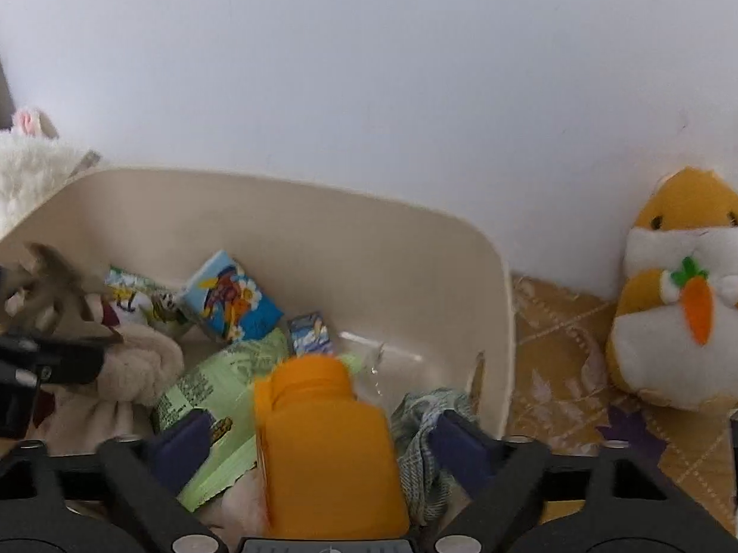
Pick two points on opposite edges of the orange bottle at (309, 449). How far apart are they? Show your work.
Actual span ≈ 4.9 cm
Opposite edges: (258, 454), (392, 443)
Apparent span = √((392 − 258)² + (454 − 443)²) = 134 px
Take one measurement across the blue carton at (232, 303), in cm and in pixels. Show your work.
Actual span ≈ 4.8 cm
Opposite edges: (204, 332), (255, 281)
Apparent span = √((255 − 204)² + (332 − 281)²) = 72 px
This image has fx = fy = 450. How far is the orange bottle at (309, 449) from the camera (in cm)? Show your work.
Distance = focal length × actual span ÷ apparent span = 450 × 4.9 ÷ 134 = 16.5 cm
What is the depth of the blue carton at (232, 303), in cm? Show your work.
Distance = focal length × actual span ÷ apparent span = 450 × 4.8 ÷ 72 = 30.0 cm
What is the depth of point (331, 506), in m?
0.14
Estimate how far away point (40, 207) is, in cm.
25.3
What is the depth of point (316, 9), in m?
0.27
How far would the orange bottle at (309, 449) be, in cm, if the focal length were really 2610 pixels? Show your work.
Distance = focal length × actual span ÷ apparent span = 2610 × 4.9 ÷ 134 = 95.4 cm
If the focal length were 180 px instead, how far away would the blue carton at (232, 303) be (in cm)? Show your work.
Distance = focal length × actual span ÷ apparent span = 180 × 4.8 ÷ 72 = 12.0 cm
